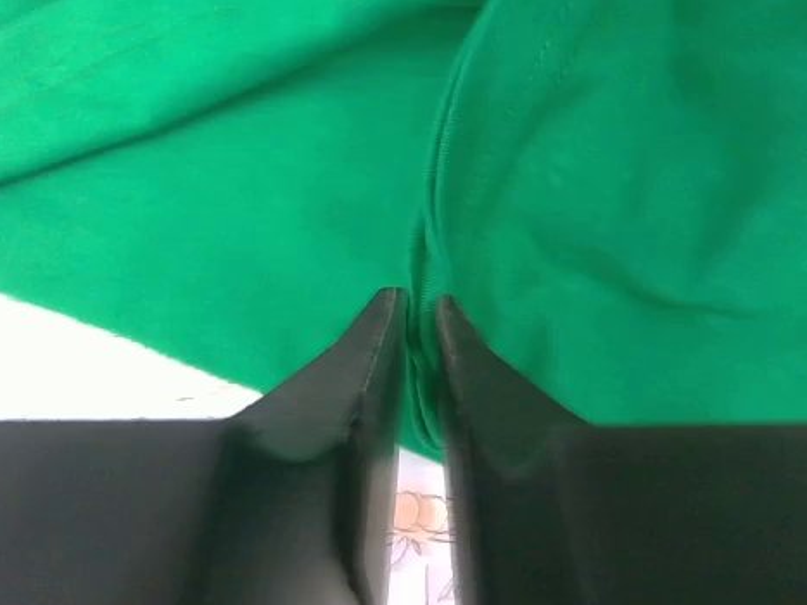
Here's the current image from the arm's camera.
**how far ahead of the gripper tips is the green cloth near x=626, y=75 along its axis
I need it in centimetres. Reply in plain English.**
Along where the gripper points, the separation between its tips and the green cloth near x=626, y=75 is 4.3 cm.

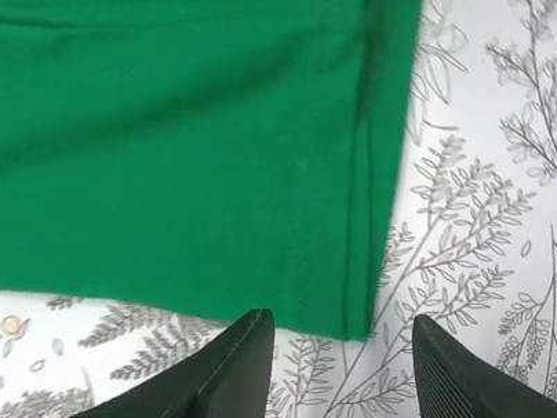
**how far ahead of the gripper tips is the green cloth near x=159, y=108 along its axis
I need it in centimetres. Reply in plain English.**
Along where the gripper points, the separation between its tips and the green cloth near x=159, y=108 is 8.4 cm.

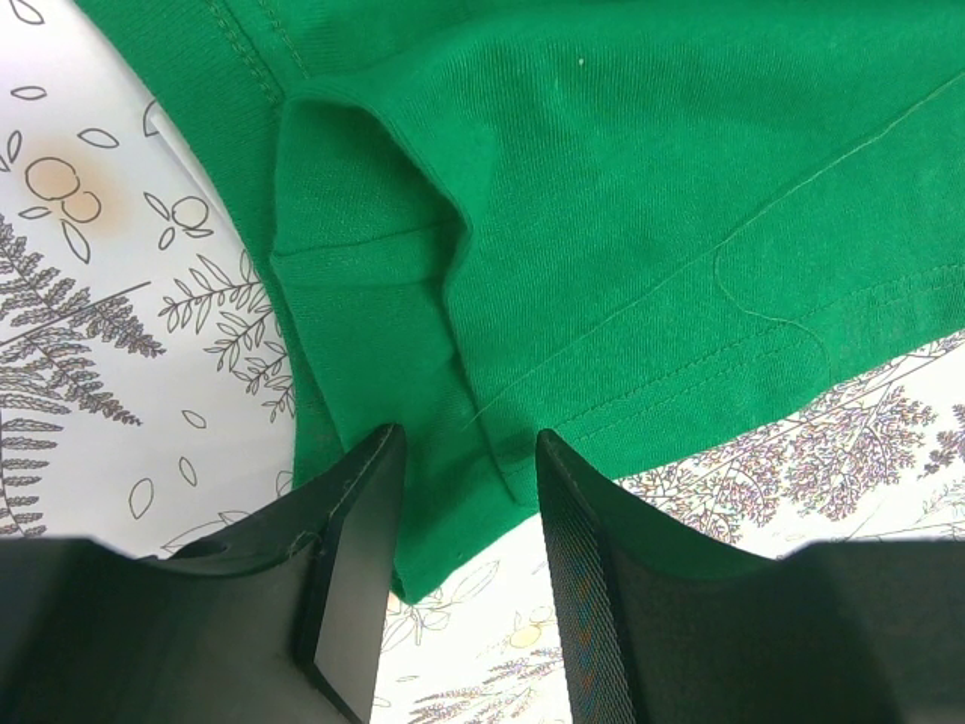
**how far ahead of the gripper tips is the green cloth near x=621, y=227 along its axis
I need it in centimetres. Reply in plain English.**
Along where the gripper points, the separation between its tips and the green cloth near x=621, y=227 is 3.7 cm.

